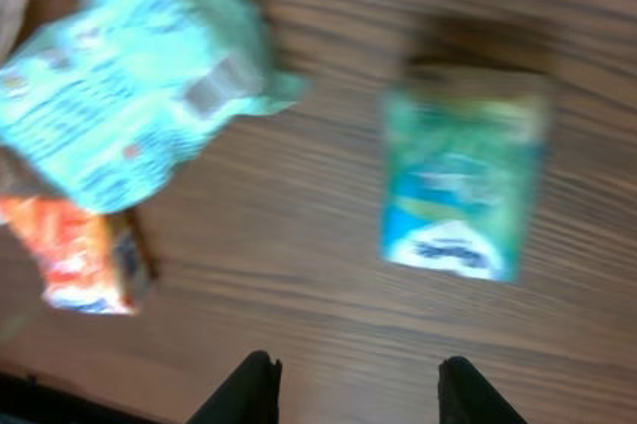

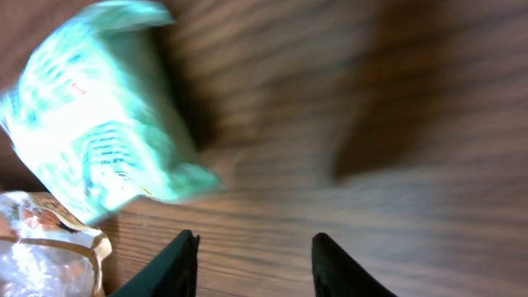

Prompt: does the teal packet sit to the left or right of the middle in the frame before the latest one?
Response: right

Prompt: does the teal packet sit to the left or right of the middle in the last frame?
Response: left

